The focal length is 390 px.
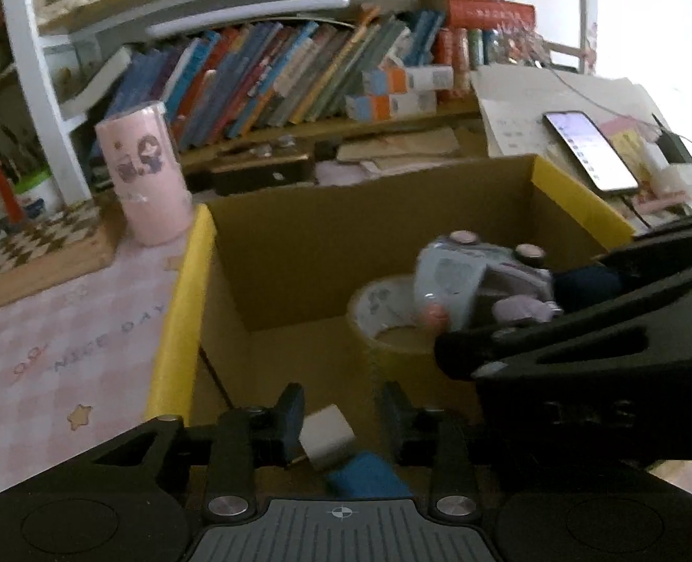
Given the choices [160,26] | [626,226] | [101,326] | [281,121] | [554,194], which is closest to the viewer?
[626,226]

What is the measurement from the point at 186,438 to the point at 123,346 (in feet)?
0.896

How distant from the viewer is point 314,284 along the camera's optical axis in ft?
0.933

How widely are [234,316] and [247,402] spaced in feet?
0.204

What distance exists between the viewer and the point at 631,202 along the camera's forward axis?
0.370 metres

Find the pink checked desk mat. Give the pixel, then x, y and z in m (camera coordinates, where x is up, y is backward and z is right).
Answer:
(30,356), at (-0.075, -0.306, -0.333)

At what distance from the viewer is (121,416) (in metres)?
0.249

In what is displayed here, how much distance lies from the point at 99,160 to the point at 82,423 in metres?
0.457

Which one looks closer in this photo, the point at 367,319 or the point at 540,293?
the point at 540,293

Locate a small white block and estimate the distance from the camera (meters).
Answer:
[327,436], 0.200 meters

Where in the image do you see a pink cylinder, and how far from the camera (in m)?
(145, 173), 0.384 m

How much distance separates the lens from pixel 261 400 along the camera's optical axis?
9.97 inches

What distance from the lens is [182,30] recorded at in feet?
1.466

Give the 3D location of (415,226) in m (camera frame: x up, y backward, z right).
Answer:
(0.038, -0.267, 0.048)

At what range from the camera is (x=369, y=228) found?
0.262m

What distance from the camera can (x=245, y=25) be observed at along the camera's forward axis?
1.634ft

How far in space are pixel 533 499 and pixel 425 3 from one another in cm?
81.0

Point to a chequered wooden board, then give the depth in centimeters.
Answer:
(38, 251), 38.6 centimeters

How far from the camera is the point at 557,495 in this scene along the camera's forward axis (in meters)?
0.056

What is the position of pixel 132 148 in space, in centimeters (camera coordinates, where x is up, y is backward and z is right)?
(14.7, -36.3, -23.2)

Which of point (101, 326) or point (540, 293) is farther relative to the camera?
point (101, 326)
